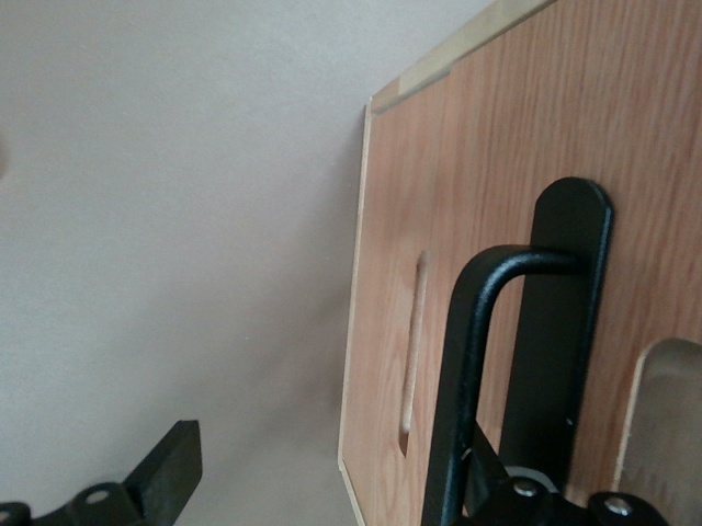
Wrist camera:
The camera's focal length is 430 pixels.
Estimate the distance from the fingertips to the thin black bar handle at pixel <496, 265>. Measure in inches. Round it. 4 inches
